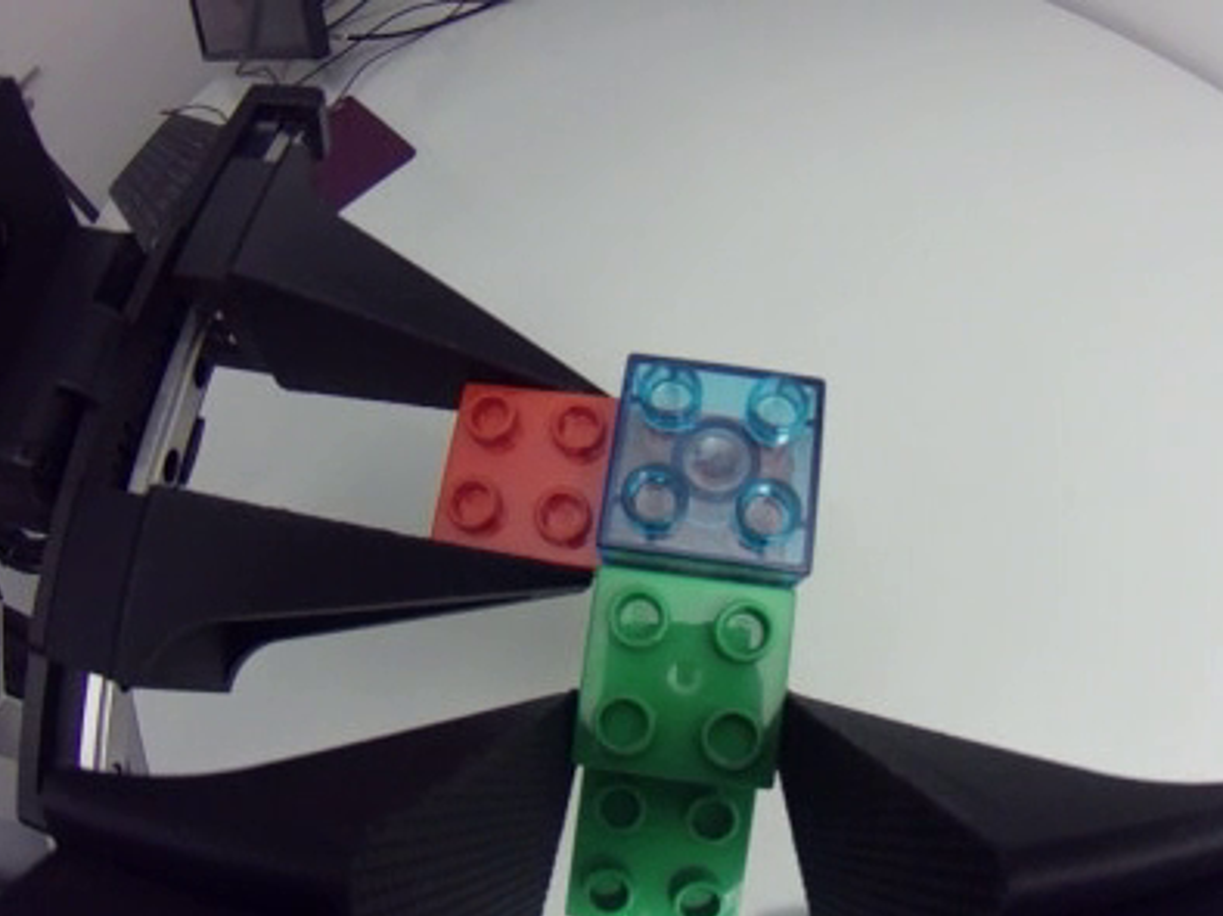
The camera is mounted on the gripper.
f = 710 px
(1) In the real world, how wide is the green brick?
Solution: ~2.9 centimeters.
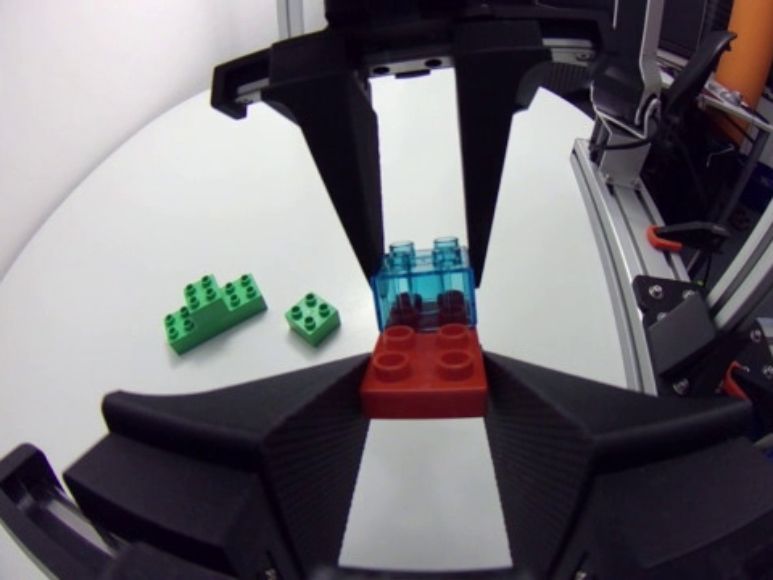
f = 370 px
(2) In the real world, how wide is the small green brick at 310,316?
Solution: ~3.7 centimeters.
